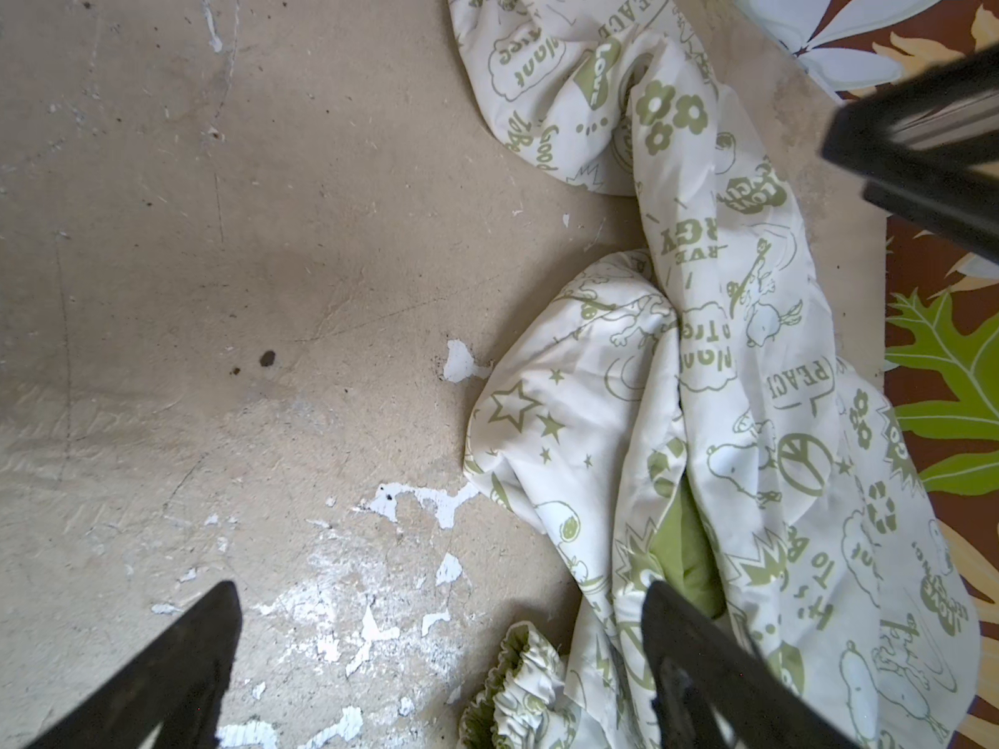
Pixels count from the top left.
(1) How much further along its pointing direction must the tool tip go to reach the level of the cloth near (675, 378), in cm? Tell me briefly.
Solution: Something like 11.2 centimeters.
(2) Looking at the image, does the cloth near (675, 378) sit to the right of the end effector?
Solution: yes
